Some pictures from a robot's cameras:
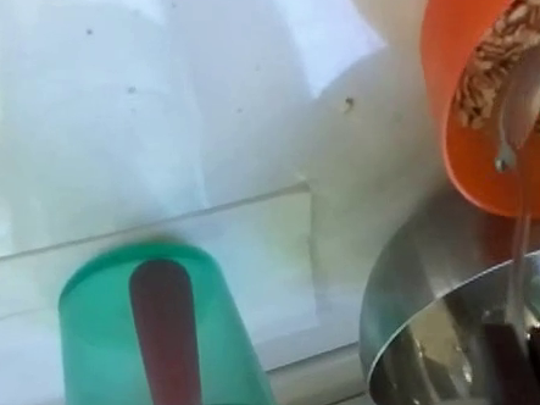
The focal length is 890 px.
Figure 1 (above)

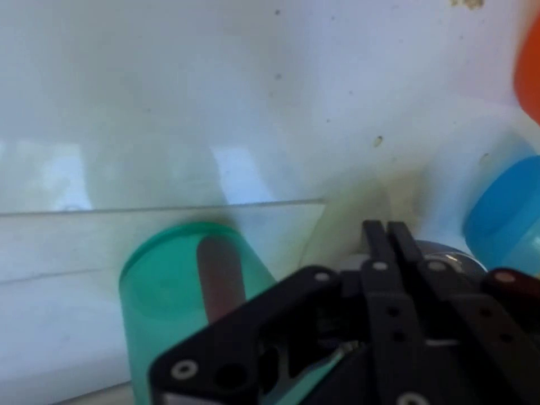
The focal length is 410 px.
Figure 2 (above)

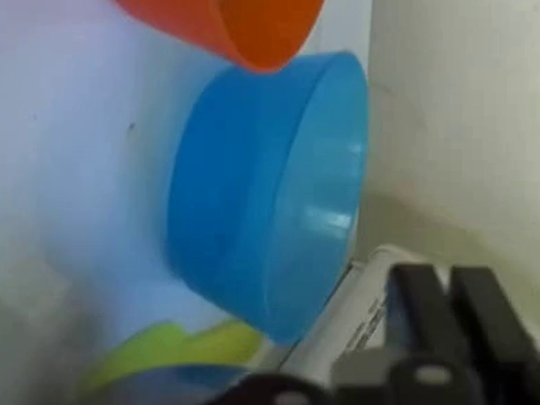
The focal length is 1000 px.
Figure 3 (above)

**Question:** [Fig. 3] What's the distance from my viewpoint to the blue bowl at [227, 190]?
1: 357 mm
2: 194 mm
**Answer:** 1

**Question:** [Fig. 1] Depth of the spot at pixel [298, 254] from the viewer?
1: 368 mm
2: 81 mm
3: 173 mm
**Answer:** 1

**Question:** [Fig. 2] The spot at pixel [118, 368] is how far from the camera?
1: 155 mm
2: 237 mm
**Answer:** 2

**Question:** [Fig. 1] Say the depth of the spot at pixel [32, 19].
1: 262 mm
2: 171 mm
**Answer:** 1

